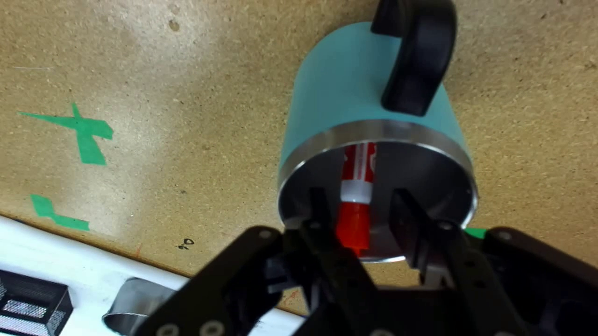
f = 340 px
Query: Tell me which of pixel column 511, row 39 and the red marker located at column 353, row 224 is more distant from the lens. Reply in plain English.
Result: The farther one is pixel column 511, row 39.
Query: How far apart are the red marker located at column 353, row 224 and pixel column 167, row 197 in real space, point to point? Round it. Reply in plain English.
Result: I get 0.24 meters.
Query: what is distance of pixel column 318, row 133 to the camera
Round it. Reply in plain English.
Result: 0.14 meters from the camera.
Query: From where the camera sits, does pixel column 302, row 101 lie nearer than pixel column 167, row 197? (yes/no)
Result: yes
Query: the depth at pixel column 81, row 185? Round it. Reply in plain English.
Result: 0.35 meters, roughly.
Query: Which has more distance from the camera: pixel column 536, row 158 or pixel column 206, row 18? Reply in plain English.
Result: The more distant is pixel column 536, row 158.
